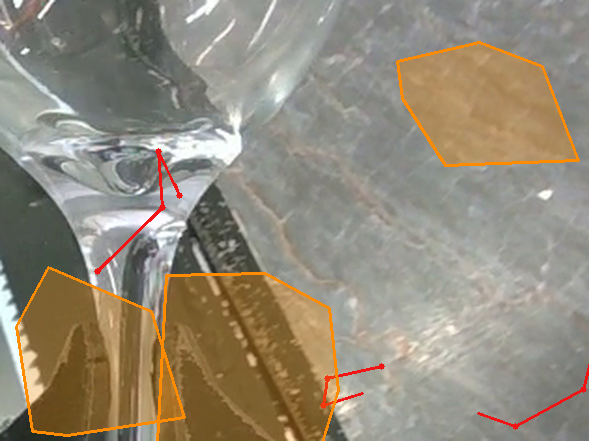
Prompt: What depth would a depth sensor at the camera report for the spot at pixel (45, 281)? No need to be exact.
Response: 18 inches

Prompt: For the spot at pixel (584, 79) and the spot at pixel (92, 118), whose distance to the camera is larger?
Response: the spot at pixel (584, 79)

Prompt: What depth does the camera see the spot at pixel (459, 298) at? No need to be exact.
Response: 14 inches

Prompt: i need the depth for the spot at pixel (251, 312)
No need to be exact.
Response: 16 inches

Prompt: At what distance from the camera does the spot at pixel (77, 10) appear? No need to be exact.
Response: 4 inches

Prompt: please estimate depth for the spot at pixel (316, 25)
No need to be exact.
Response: 5 inches

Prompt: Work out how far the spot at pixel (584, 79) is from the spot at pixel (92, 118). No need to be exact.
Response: 12 inches

